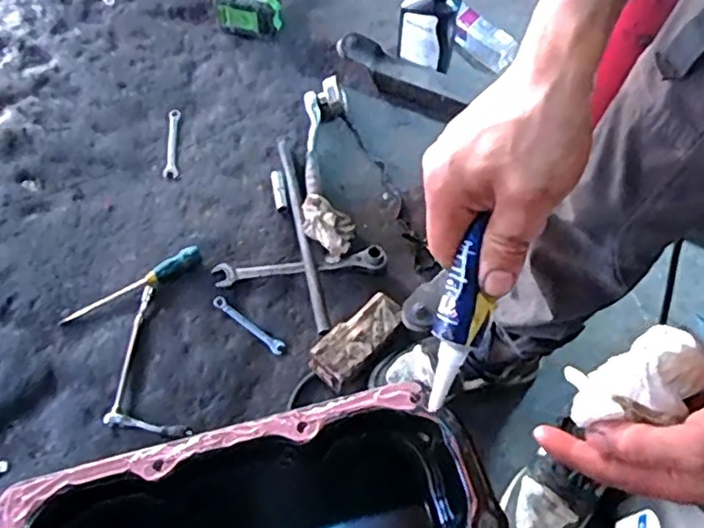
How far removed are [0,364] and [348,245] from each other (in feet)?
1.84

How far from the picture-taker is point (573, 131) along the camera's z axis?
0.980 ft

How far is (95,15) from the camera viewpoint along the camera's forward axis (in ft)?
4.46

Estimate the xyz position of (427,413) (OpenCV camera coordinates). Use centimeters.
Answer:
(4.3, 8.5, 36.1)

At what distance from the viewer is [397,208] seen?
114.6 centimetres

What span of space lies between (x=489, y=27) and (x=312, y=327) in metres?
0.79

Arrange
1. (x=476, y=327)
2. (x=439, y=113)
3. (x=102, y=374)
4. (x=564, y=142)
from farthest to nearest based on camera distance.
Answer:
(x=439, y=113), (x=102, y=374), (x=476, y=327), (x=564, y=142)

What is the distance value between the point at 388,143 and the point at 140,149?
18.55 inches

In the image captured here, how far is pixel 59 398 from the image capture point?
0.94m

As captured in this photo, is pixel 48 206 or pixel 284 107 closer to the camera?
pixel 48 206

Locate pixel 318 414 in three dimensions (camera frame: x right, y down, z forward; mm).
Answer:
(-19, 85, 360)

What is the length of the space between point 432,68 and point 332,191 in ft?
1.16

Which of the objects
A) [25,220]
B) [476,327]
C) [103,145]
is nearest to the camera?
[476,327]

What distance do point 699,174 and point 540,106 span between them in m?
0.28

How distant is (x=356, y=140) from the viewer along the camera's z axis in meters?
1.24

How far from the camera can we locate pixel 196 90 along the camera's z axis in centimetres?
127.6

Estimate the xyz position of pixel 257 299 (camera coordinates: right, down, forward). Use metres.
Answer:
(-0.155, 0.058, 1.050)

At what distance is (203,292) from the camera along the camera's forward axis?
1047mm

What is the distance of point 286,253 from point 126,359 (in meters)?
0.31

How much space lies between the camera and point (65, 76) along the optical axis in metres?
1.26

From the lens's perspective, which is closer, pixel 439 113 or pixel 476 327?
pixel 476 327

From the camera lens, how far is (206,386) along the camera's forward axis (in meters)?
0.95

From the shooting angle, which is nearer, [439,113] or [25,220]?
[25,220]
